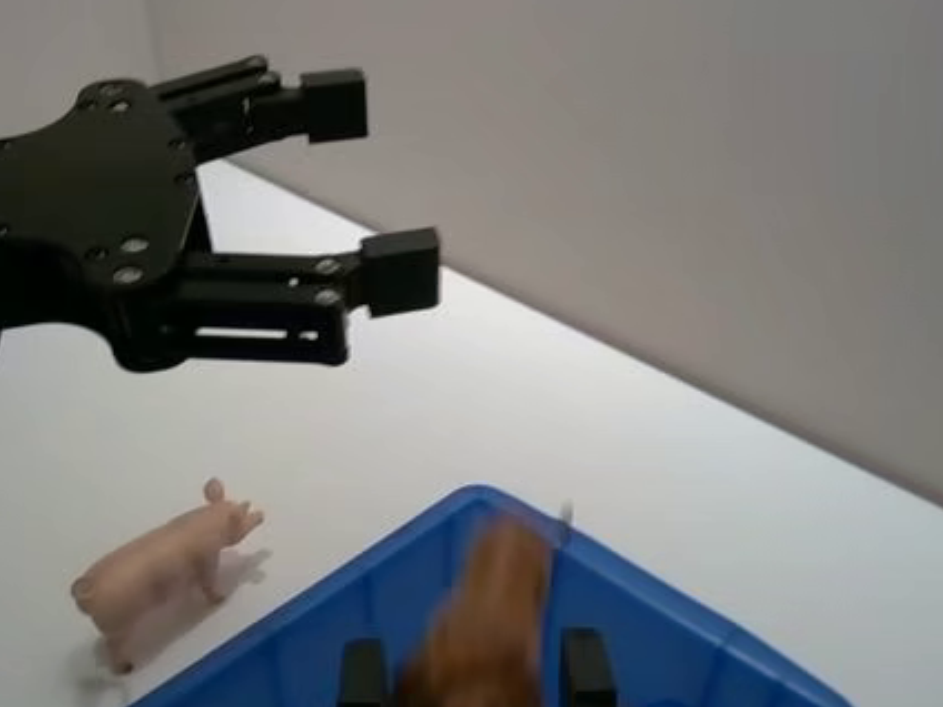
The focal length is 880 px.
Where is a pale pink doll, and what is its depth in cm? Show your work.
Location: (165, 570)
Endpoints: (97, 631), (255, 504)
Span in pixels = √((255 - 97)² + (631 - 504)²) = 203 px
True span ≈ 8.7 cm
Distance from the camera = focal length × true span / span in pixels = 880 × 8.7 / 203 = 37.7 cm
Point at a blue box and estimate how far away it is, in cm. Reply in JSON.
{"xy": [187, 685], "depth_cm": 29.0}
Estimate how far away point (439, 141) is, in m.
0.666
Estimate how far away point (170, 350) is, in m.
0.196
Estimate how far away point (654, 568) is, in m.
0.444
